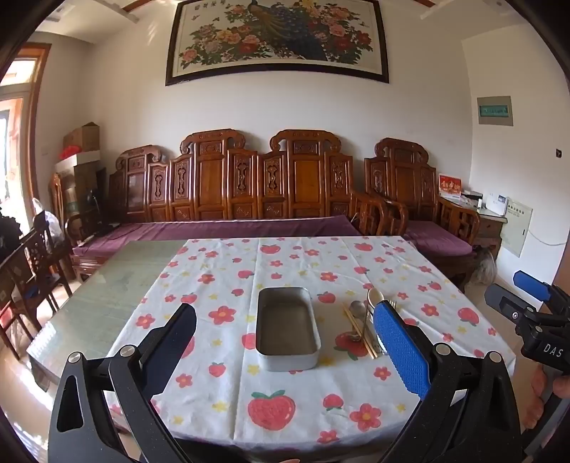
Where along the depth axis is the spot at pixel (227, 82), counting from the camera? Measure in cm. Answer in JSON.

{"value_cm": 130}

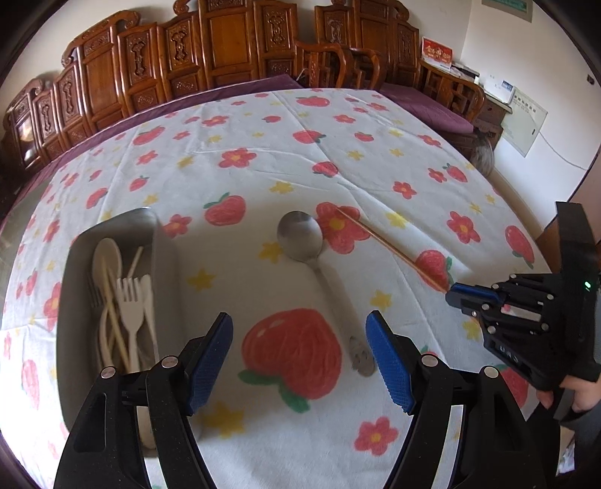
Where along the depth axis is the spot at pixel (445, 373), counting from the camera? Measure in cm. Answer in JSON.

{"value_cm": 6}

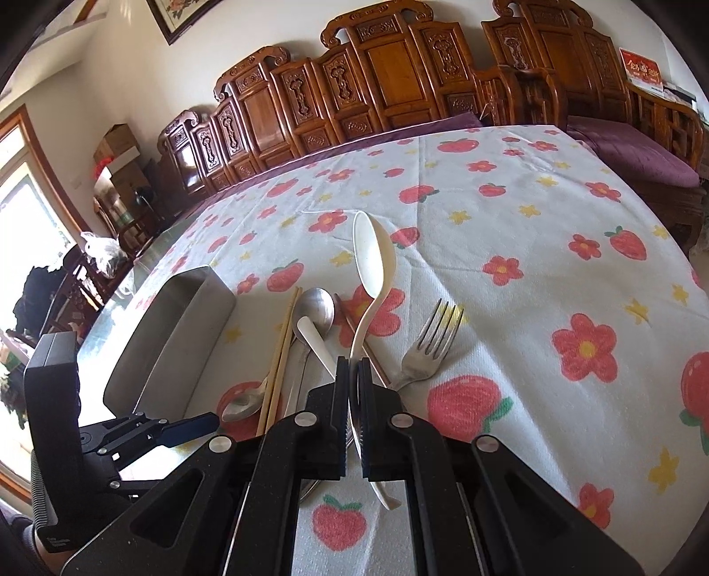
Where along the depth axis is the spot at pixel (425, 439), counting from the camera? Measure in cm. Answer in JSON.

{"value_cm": 7}

